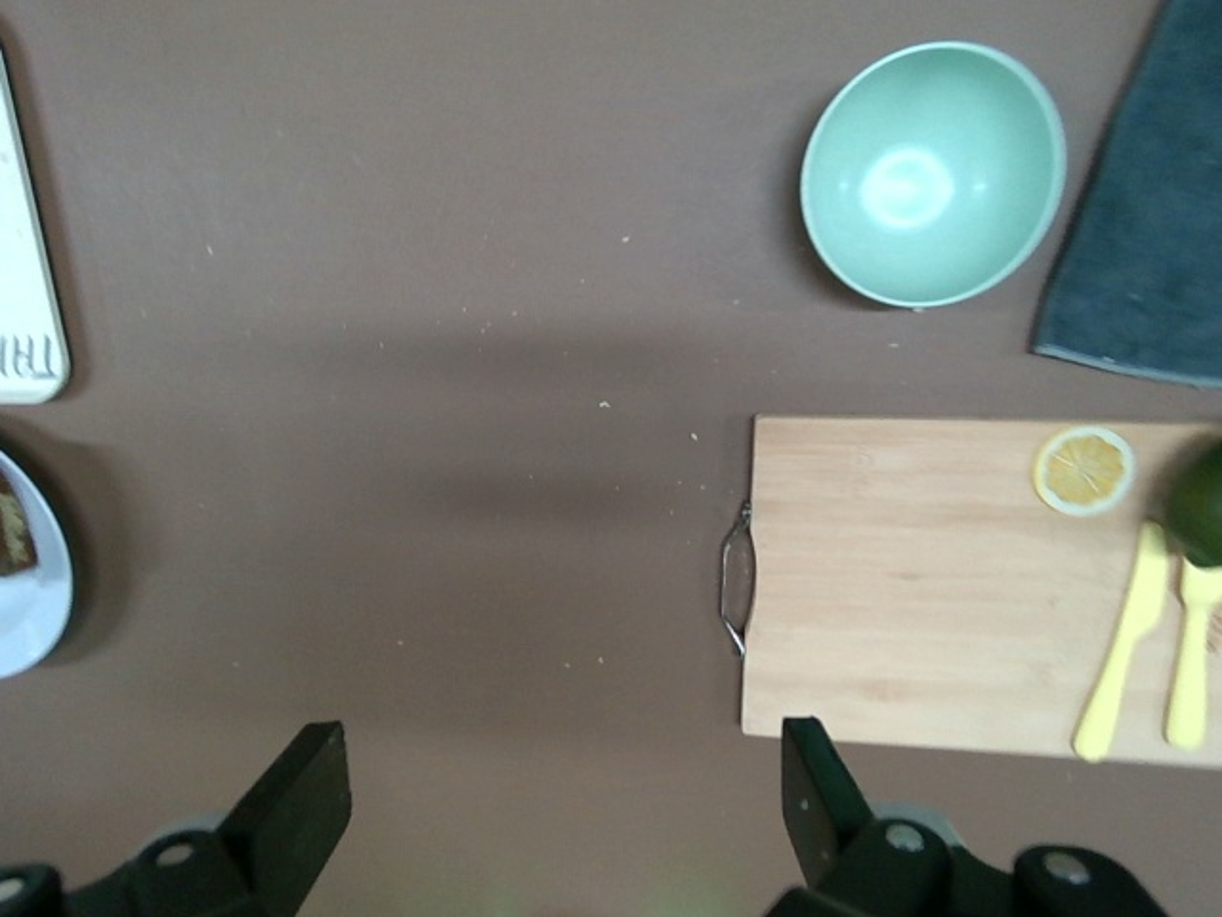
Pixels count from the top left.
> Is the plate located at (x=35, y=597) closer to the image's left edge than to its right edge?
Yes.
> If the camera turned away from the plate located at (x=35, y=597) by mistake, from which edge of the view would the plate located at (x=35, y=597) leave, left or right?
Left.
